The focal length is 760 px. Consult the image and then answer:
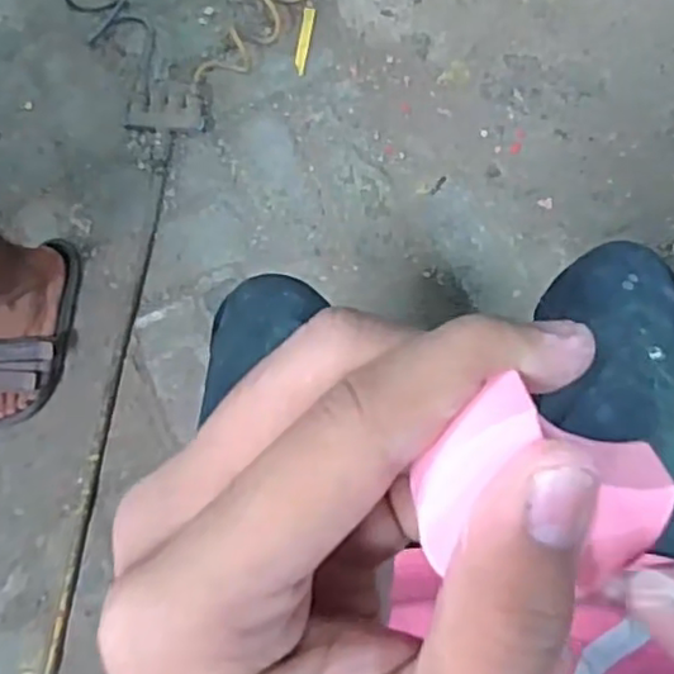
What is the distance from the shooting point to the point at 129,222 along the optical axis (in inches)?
46.30

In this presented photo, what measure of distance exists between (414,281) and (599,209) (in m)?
0.307

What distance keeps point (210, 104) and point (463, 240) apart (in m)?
0.445

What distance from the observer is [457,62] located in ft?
3.837

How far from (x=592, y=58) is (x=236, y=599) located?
1.217m

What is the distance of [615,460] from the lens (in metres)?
0.133

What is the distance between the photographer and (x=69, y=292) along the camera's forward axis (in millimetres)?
1158

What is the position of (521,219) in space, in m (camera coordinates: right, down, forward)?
(0.285, -0.183, 1.134)

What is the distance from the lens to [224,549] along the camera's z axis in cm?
12.0

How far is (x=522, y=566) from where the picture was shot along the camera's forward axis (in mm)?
114

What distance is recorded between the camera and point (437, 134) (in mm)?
1168

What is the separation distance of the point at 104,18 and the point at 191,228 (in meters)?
0.374

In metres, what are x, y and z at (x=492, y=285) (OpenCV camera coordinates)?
(0.234, -0.081, 1.117)

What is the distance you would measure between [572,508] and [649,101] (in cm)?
118.7

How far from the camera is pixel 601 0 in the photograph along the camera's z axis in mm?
1170

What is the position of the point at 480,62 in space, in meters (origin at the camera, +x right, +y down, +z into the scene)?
(0.233, -0.443, 1.163)

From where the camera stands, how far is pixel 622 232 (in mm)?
1105

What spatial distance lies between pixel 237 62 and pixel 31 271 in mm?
438
